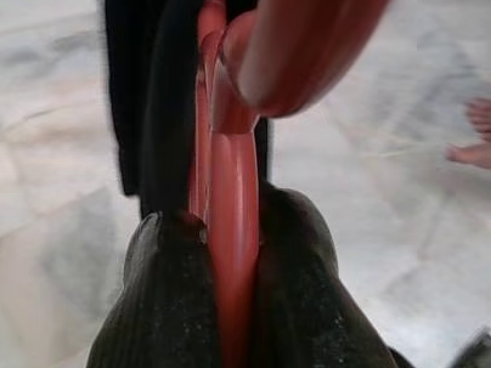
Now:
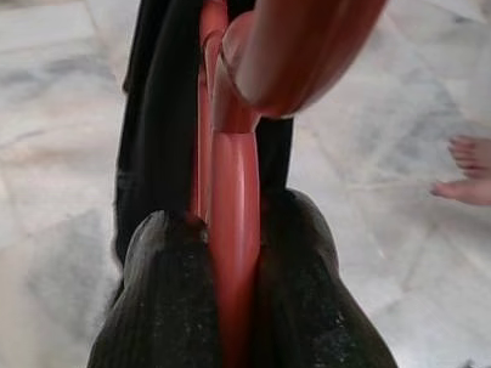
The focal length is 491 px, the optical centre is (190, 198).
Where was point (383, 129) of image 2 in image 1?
[397, 95]
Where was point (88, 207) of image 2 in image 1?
[98, 185]
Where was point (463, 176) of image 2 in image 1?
[481, 141]
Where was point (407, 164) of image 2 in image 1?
[423, 130]
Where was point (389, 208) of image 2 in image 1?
[404, 176]
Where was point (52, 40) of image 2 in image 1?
[56, 17]
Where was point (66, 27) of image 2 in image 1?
[69, 3]
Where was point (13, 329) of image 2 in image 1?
[30, 308]
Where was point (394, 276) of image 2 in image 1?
[410, 244]
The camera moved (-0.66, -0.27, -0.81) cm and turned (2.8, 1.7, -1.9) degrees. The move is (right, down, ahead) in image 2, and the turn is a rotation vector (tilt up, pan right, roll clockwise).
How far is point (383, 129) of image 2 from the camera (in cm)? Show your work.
In image 1: (397, 95)
Lens distortion: small
Corrected for the turn = (397, 95) rotated by (-2.8, -1.7, 1.9) degrees = (381, 127)
Shift in x = 381 − 383 = -2 px, too small to triangulate
Estimated depth ≈ 100.1 cm
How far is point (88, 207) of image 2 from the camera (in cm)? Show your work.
In image 1: (98, 185)
Lens distortion: small
Corrected for the turn = (98, 185) rotated by (-2.8, -1.7, 1.9) degrees = (83, 206)
Shift in x = 83 − 88 = -5 px, too small to triangulate
Estimated depth ≈ 89.7 cm
